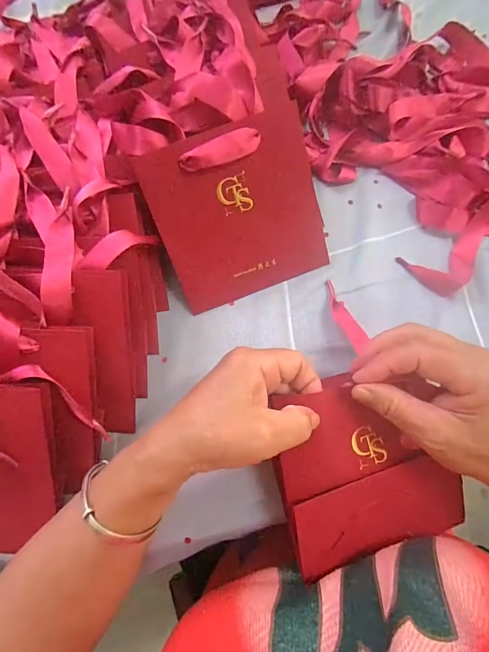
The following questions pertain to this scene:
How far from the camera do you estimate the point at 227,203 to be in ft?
0.949

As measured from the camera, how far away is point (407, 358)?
21.0 cm

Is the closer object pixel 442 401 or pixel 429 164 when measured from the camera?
pixel 442 401

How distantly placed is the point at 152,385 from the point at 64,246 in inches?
5.28

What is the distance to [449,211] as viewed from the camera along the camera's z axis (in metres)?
0.331

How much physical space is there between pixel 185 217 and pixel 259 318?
0.109m

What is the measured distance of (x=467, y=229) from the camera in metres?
0.325

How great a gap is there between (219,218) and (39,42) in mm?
294

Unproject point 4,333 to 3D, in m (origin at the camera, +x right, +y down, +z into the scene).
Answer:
(-0.170, 0.006, 0.244)

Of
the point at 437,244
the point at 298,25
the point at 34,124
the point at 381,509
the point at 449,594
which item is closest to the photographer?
the point at 449,594

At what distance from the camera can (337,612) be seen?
0.213m

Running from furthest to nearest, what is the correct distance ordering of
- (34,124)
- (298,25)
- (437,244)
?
(298,25), (437,244), (34,124)

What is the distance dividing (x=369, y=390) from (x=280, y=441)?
0.237 ft

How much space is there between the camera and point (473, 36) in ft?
1.328

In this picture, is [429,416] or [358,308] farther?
[358,308]

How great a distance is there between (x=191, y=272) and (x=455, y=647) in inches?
11.53

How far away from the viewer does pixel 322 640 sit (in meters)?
0.201

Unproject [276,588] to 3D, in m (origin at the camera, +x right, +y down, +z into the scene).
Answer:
(0.022, 0.182, 0.237)

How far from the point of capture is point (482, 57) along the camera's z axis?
39.8 centimetres

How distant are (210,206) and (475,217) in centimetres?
25.0

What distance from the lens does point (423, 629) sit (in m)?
0.183

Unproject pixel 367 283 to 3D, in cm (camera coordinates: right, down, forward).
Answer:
(11.6, -3.9, 32.1)
